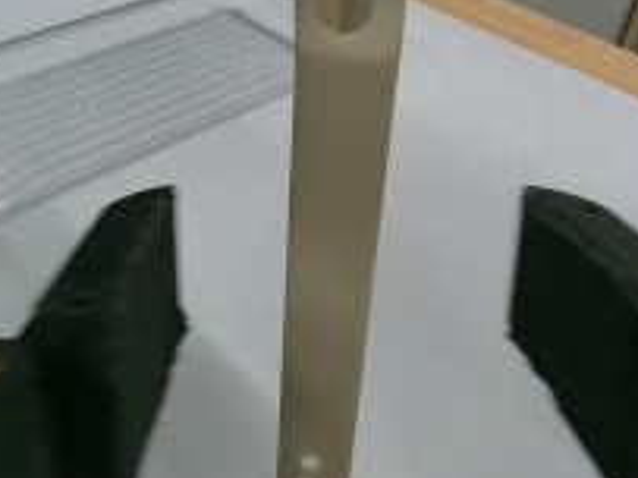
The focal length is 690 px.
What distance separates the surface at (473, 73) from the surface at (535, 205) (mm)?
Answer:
Around 306 mm.
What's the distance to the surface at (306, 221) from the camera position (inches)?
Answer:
Around 3.4 in.
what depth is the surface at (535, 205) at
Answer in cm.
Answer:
Around 9.7 cm.
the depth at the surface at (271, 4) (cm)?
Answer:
Around 41.6 cm.
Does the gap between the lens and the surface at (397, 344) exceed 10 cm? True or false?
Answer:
True.
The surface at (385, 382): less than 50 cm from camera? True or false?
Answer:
True.
